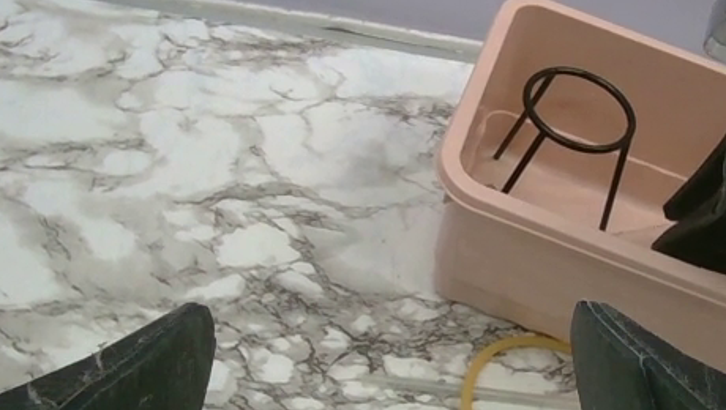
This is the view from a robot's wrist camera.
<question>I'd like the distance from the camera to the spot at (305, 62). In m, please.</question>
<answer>~0.65 m</answer>
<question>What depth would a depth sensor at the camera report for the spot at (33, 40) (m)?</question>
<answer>~0.62 m</answer>
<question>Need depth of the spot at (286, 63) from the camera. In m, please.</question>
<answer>~0.64 m</answer>
